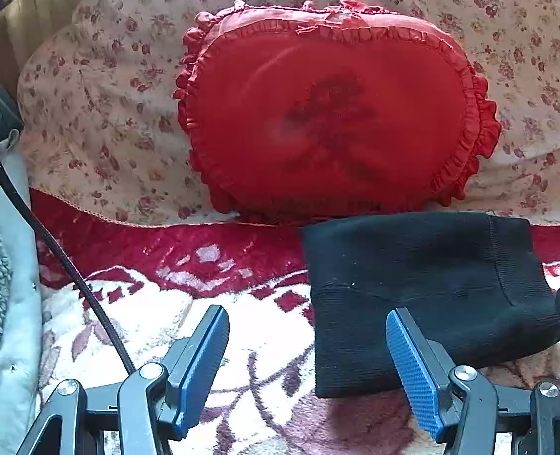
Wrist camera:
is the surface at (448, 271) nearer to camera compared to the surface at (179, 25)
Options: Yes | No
Yes
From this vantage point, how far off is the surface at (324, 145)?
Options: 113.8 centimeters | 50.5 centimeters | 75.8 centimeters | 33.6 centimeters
33.6 centimeters
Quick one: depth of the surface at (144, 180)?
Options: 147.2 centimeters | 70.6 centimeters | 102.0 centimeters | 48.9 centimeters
48.9 centimeters
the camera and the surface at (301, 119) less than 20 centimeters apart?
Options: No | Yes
No
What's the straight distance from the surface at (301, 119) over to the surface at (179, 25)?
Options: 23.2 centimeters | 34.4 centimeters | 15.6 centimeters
34.4 centimeters
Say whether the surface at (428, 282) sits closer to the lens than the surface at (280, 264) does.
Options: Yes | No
Yes
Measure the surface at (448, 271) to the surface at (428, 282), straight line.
2.1 centimeters
